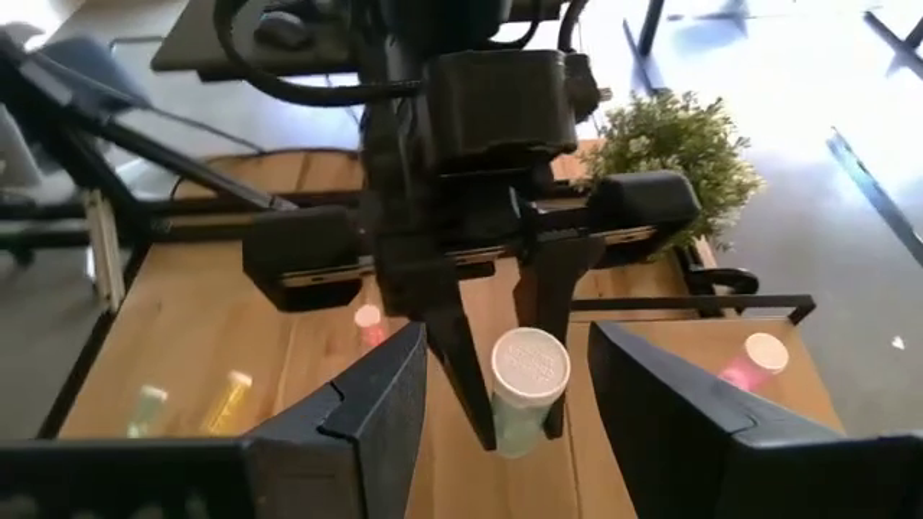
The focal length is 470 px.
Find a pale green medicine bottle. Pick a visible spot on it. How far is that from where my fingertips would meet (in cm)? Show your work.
Where the fingertips would meet: pixel (516, 340), depth ≈ 10.9 cm
Pale green medicine bottle: pixel (530, 361), depth ≈ 15.2 cm
Forward = object depth - fingertip depth = 15.2 - 10.9 = 4.3 cm
Right of the fingertips ≈ 0.8 cm
Down from the fingertips ≈ 1.4 cm
Straight-line distance = √(forward² + right² + down²) = √(4.3² + 0.8² + 1.4²) = 4.6 cm
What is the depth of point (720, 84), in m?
2.33
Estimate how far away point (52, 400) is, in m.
0.52
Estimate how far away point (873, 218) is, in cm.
176.7
